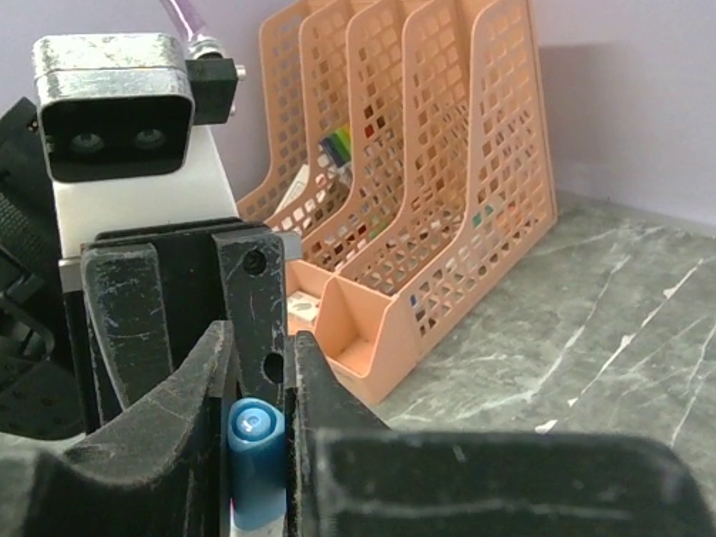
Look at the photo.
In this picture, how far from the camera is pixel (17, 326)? 273 mm
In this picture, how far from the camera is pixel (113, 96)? 158 mm
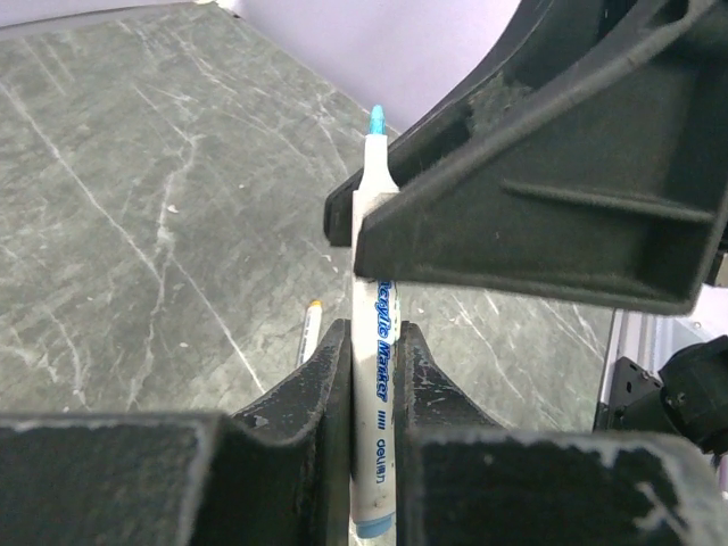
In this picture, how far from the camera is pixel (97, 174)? 452 mm
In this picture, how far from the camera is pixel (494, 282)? 107 mm
